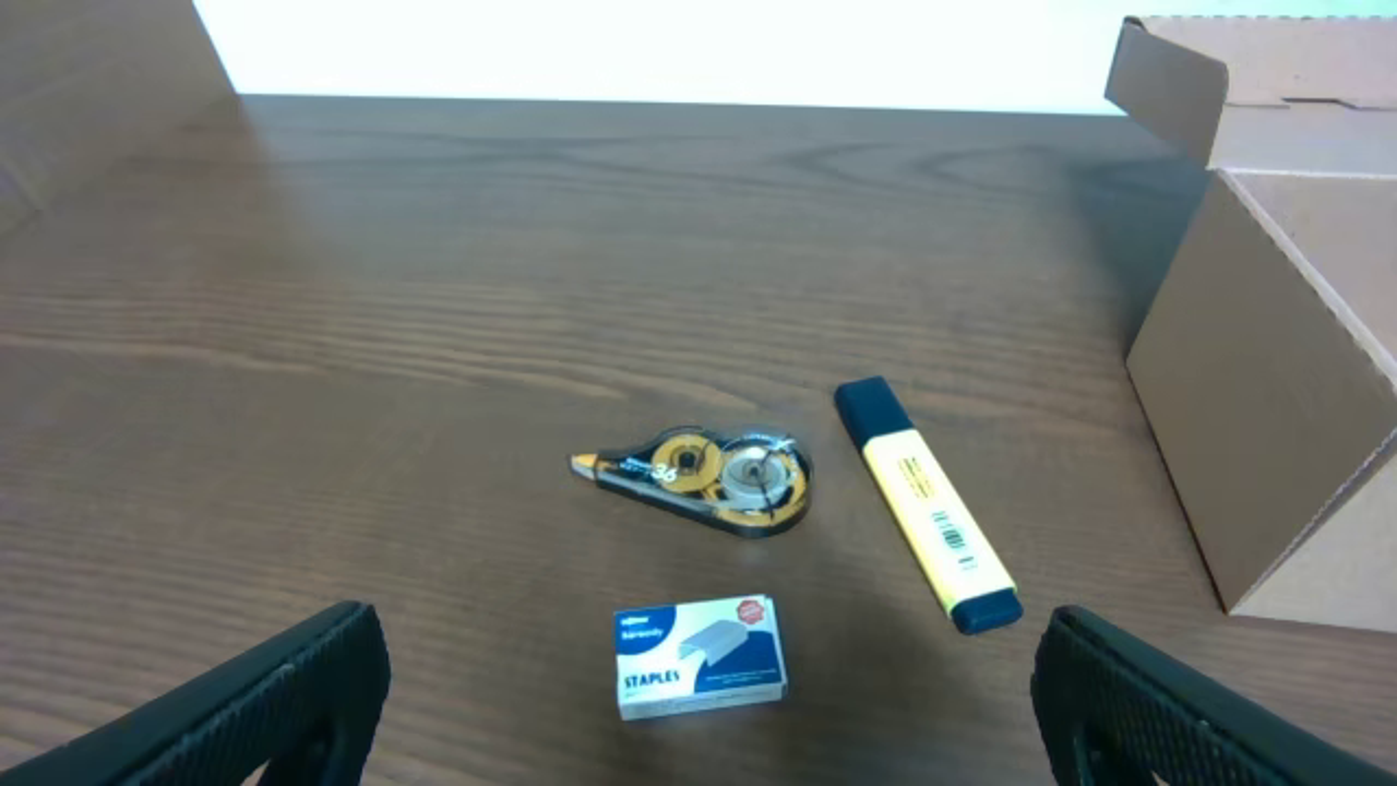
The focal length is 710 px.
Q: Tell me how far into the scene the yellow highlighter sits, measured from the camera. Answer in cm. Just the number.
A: 24.2
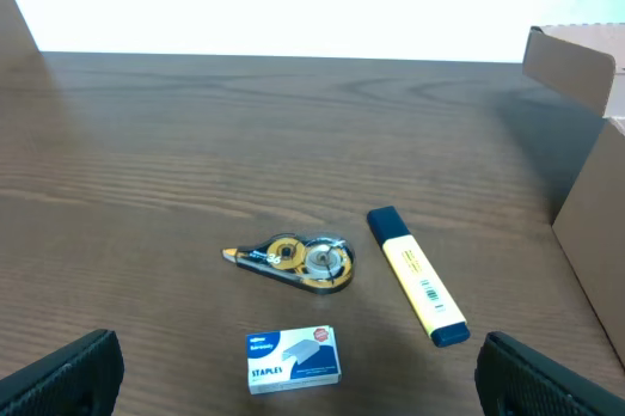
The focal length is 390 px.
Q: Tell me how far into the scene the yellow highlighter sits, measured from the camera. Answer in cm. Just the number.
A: 24.2
